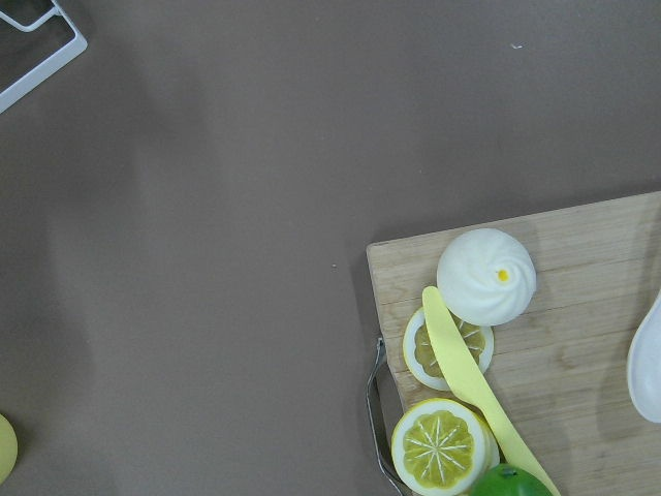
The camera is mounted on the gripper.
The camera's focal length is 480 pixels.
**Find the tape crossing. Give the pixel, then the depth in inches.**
Can't see any tape crossing

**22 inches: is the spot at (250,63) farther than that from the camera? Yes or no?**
No

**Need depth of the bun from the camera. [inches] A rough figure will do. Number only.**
11

